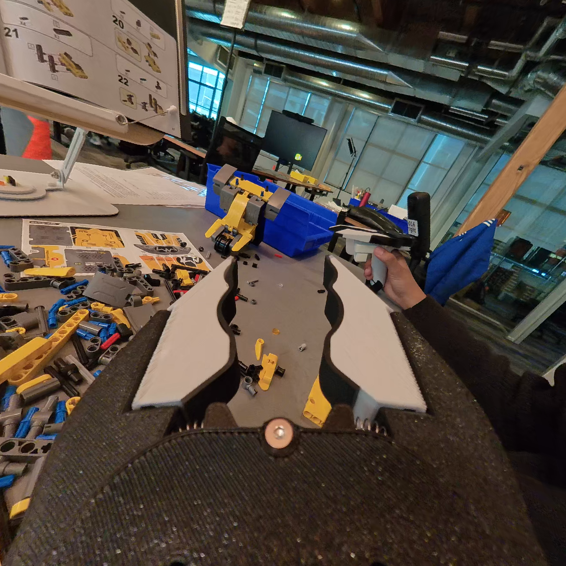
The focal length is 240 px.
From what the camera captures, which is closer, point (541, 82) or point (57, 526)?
point (57, 526)

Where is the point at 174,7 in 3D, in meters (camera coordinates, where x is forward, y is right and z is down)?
(0.336, -0.153, -0.390)

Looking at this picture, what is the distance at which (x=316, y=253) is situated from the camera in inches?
24.28

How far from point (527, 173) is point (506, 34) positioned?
2322 millimetres

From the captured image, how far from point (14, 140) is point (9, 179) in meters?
1.898

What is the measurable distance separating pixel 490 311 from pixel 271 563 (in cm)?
520.8

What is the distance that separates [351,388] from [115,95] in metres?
0.407

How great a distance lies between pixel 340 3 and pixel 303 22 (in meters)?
0.574

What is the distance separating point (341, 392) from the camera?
70 millimetres

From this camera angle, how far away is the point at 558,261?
13.501ft

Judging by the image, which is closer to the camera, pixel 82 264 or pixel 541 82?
pixel 82 264

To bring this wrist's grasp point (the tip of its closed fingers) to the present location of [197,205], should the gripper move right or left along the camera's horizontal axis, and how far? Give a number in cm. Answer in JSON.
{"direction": "left", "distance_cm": 21.1}

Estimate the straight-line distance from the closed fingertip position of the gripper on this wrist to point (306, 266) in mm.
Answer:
362

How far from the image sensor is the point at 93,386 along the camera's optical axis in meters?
0.065

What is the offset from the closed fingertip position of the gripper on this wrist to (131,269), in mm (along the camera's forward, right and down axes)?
(116, -171, 0)

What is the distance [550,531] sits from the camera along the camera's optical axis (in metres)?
0.169

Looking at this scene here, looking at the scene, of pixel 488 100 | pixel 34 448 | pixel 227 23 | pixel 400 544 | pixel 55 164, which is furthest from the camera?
pixel 488 100

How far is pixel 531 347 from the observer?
10.397ft

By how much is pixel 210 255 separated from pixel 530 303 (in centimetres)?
574.9

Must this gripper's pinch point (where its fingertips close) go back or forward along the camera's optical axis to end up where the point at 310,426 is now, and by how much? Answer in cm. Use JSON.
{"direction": "forward", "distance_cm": 4.0}

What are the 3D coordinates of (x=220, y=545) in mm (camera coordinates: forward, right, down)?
(38, -10, 42)

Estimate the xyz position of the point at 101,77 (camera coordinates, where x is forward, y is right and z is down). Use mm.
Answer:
(274, -210, -238)

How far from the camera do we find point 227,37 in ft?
16.056

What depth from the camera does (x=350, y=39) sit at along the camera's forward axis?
3.698 metres

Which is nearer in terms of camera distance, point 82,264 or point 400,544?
point 400,544

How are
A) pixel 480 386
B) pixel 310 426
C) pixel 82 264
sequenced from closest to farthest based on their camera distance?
pixel 310 426 → pixel 82 264 → pixel 480 386

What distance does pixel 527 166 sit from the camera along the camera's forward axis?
6.649ft
